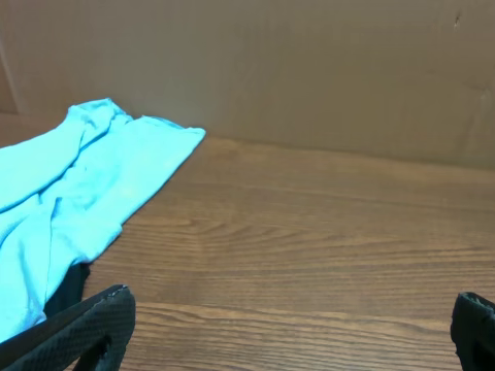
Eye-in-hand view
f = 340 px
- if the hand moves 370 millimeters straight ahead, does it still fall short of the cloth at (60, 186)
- no
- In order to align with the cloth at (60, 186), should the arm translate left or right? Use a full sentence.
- The side of the gripper that the cloth at (60, 186) is on is the left.
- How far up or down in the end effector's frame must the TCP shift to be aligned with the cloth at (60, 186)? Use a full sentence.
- For the arm to point straight at the cloth at (60, 186), its up/down shift in the gripper's own frame is 97 millimeters down.
